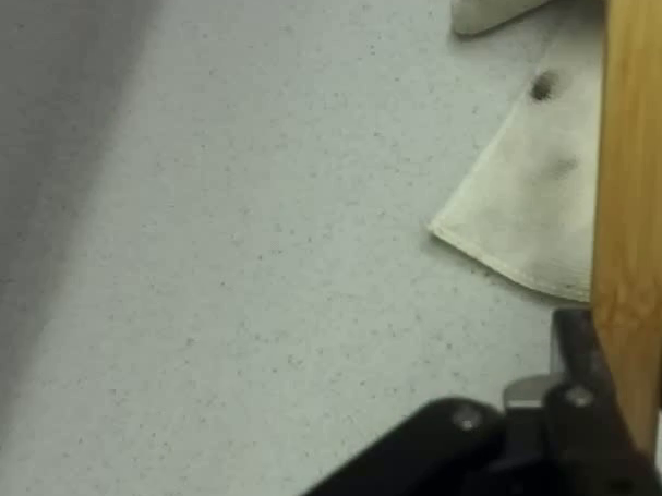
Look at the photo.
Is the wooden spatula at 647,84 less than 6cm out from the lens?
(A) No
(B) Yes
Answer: A
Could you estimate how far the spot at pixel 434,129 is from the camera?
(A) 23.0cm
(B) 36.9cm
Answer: B
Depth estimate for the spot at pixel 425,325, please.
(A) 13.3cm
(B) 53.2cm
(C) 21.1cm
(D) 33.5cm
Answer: D
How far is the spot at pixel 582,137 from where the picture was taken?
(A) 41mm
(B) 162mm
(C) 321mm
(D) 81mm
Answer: C
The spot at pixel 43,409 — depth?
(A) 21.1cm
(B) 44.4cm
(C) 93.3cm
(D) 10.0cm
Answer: B
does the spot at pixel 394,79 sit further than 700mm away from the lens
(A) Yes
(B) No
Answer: B
